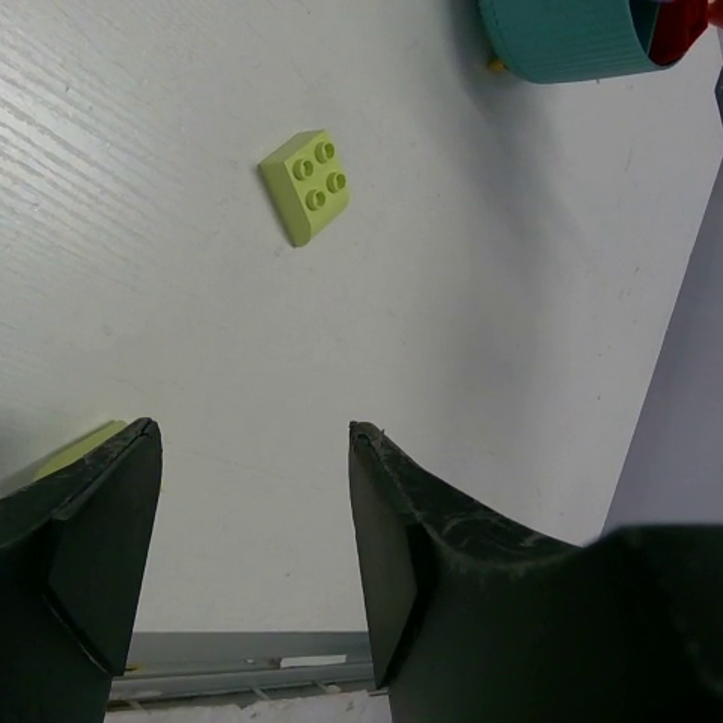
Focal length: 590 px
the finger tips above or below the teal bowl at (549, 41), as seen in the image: Below.
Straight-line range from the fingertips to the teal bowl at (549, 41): 31.6 cm.
